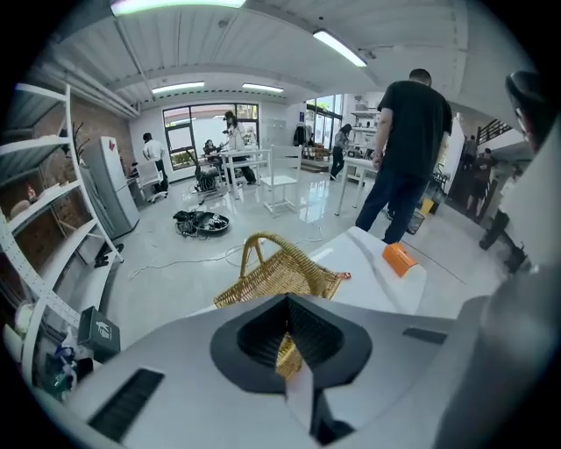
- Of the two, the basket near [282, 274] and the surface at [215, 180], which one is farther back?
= surface at [215, 180]
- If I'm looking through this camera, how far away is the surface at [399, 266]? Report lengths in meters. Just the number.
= 0.47
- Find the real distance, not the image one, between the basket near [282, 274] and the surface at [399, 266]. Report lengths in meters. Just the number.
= 0.55
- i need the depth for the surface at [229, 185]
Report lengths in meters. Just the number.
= 2.64
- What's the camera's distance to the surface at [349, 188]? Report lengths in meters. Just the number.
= 2.93
